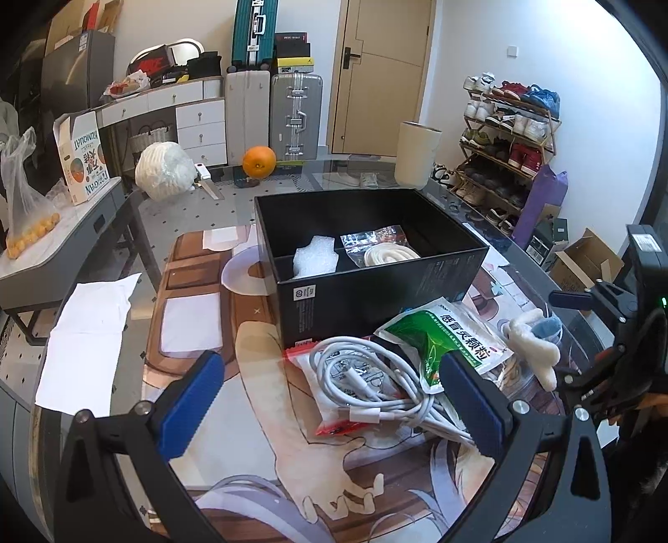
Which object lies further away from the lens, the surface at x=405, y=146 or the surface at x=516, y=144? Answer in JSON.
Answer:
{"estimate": "surface at x=516, y=144"}
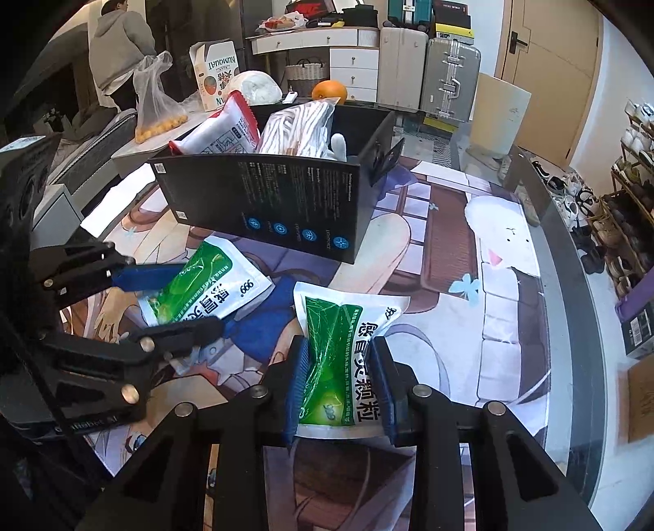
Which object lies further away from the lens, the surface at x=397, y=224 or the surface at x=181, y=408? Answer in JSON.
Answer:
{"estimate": "surface at x=397, y=224"}
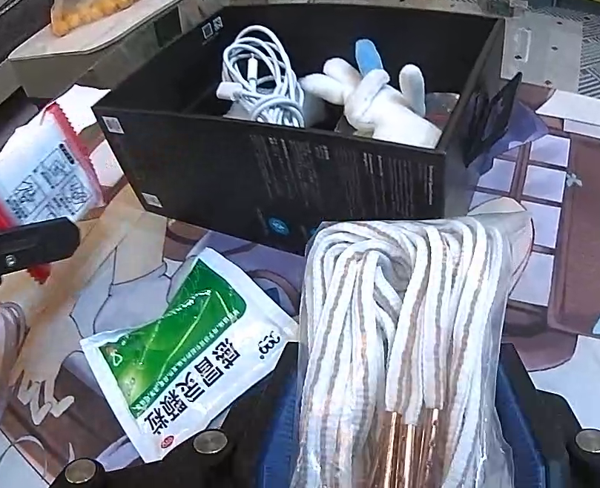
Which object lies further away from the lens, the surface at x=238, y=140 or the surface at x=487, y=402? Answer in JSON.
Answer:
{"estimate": "surface at x=238, y=140"}
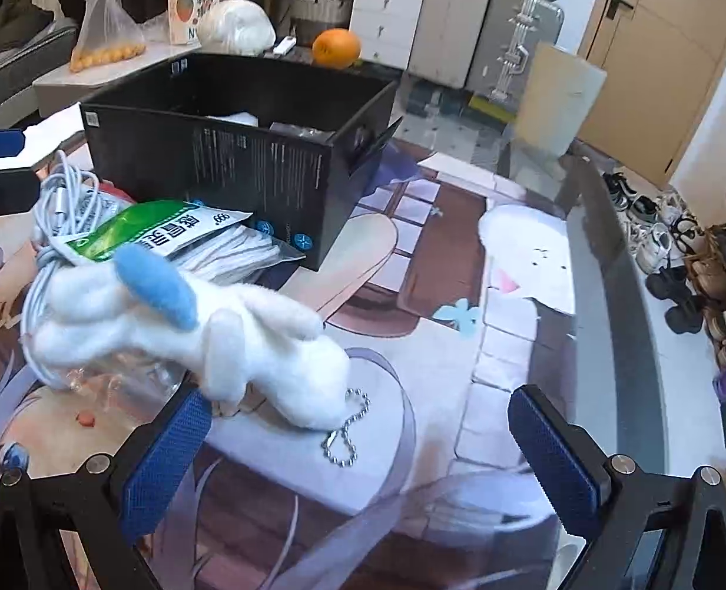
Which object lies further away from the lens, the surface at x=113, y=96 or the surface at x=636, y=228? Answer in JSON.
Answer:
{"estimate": "surface at x=636, y=228"}
